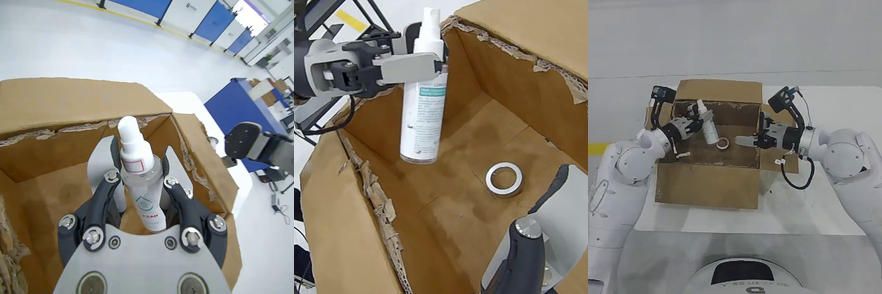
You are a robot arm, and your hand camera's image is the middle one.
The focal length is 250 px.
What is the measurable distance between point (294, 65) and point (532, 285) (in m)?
0.254

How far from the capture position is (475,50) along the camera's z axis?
0.368 m

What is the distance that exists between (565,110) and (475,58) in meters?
0.162

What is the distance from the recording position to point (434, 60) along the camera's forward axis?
0.694 ft

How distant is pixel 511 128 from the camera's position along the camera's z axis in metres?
0.411

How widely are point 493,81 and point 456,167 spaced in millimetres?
147

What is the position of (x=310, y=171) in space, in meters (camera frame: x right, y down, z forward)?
(-0.195, 0.037, 0.349)

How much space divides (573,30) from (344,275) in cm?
32.7

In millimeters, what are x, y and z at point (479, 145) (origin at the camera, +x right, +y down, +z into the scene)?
(57, -2, 419)

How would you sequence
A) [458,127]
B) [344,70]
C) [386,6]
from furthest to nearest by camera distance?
[386,6]
[458,127]
[344,70]

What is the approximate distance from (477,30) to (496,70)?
0.196ft

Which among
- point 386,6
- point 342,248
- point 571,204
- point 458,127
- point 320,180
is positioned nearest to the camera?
point 571,204

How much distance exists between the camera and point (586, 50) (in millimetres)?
231

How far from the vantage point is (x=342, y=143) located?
13.27 inches

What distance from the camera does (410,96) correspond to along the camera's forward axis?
23.0cm

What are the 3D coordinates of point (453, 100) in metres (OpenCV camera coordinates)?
(0.015, -0.080, 0.444)

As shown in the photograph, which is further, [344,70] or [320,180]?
[320,180]

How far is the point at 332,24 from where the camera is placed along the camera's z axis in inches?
110.75

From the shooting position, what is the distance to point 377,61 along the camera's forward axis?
20.6 cm

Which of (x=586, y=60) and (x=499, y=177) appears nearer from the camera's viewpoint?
(x=586, y=60)

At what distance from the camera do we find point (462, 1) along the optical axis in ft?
6.063

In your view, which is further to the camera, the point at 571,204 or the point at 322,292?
the point at 322,292

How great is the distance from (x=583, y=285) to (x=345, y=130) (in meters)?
0.333
